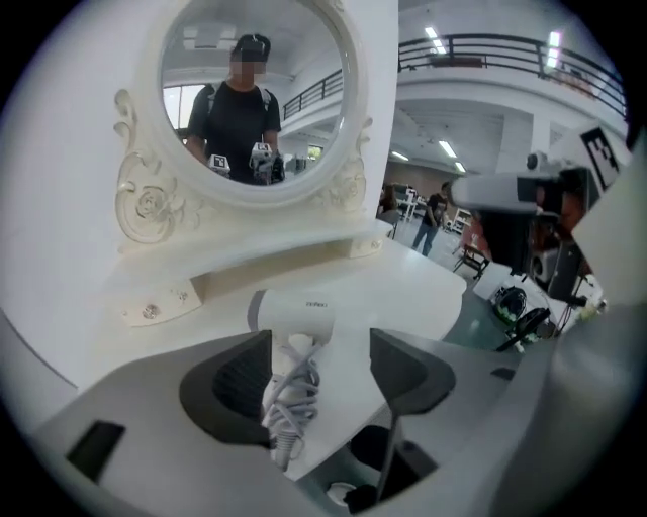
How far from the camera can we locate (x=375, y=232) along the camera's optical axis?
43.3 cm

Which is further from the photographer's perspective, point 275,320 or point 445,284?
point 445,284

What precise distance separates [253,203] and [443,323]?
1.617 feet

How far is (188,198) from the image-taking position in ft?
0.754

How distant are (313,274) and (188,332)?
0.942 feet

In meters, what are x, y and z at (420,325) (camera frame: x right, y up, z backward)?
(0.193, -0.137, -0.260)

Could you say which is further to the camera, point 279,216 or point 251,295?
point 279,216

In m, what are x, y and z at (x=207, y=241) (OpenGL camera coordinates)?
(-0.258, 0.035, -0.292)

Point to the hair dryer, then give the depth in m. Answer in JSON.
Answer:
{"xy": [299, 315], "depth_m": 0.187}

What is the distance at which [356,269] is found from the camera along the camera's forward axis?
40.8 cm

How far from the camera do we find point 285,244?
301mm

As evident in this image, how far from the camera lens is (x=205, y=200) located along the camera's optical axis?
0.253m

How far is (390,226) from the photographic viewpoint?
1.601 feet

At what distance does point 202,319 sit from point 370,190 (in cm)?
63.3

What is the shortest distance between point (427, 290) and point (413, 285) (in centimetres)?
3.9

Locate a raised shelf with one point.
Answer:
(265, 238)

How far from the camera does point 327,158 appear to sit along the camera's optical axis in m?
0.373

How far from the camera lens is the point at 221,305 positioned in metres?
0.257

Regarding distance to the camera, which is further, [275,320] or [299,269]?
[299,269]
